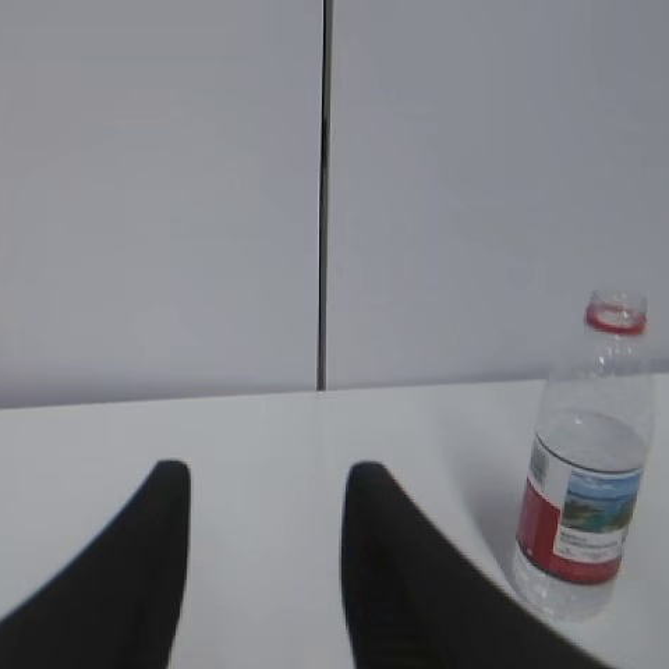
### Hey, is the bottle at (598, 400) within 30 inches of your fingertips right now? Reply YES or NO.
YES.

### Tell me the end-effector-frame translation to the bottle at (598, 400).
7.5 inches to the right, 4.5 inches down, 10.0 inches forward.

